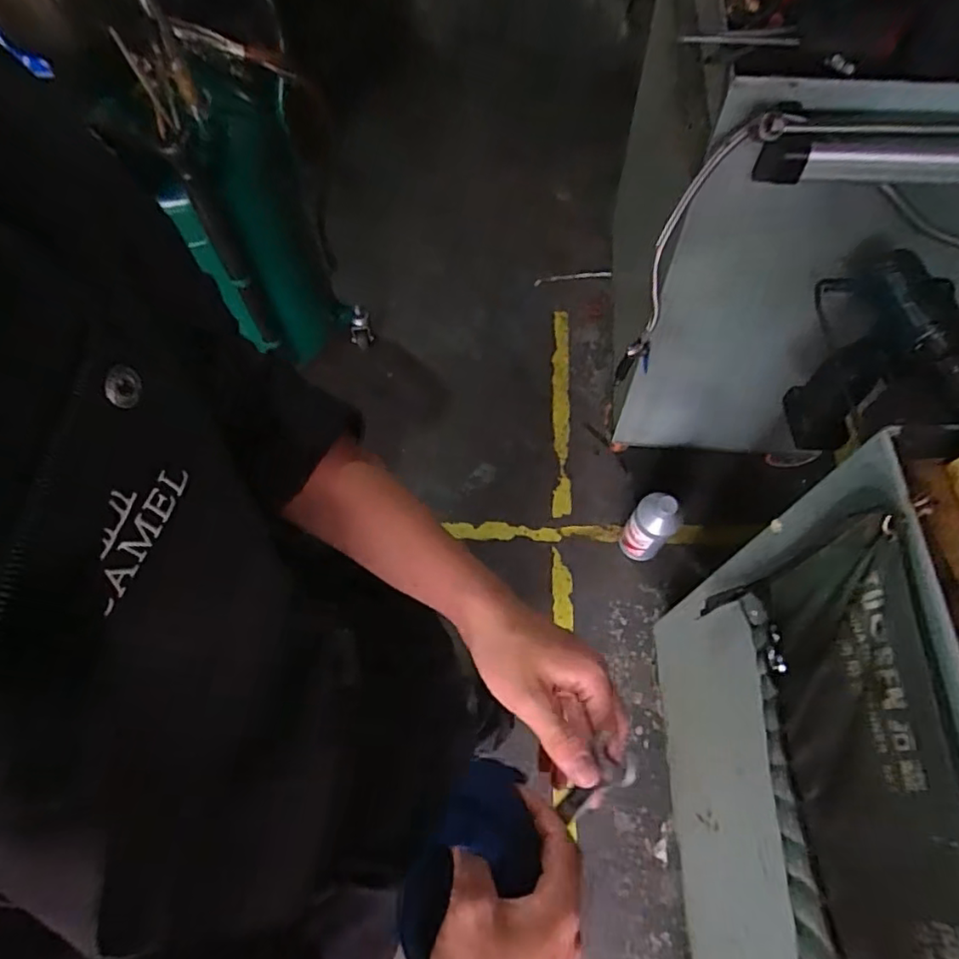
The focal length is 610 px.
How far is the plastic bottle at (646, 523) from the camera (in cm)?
134.7
